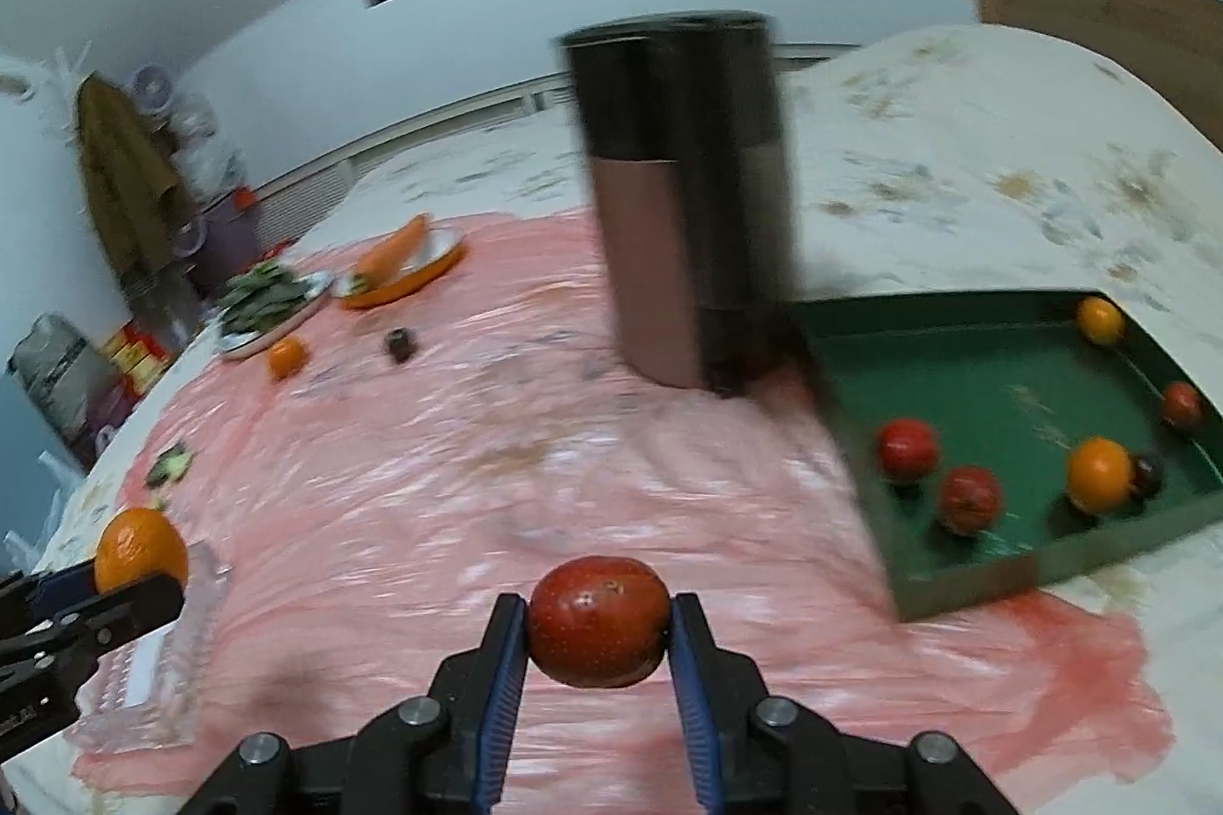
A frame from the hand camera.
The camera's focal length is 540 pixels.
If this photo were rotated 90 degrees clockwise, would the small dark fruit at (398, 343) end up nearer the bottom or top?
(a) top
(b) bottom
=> (a)
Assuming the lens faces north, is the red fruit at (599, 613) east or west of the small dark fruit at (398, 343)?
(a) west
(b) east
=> (b)
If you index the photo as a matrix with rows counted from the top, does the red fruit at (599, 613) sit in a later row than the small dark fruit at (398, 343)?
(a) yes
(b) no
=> (a)
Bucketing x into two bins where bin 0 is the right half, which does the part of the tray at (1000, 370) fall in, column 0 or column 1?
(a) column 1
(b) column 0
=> (b)
